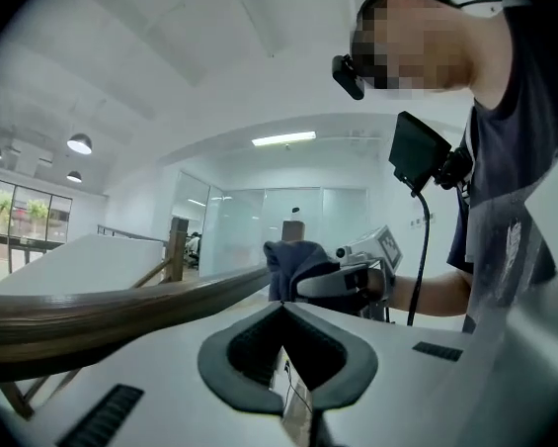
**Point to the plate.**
not in view

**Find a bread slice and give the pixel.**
can't see any bread slice

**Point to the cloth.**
x=290, y=261

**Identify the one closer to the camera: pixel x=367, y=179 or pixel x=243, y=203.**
pixel x=367, y=179

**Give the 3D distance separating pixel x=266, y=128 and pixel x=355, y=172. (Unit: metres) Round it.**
2.3 m

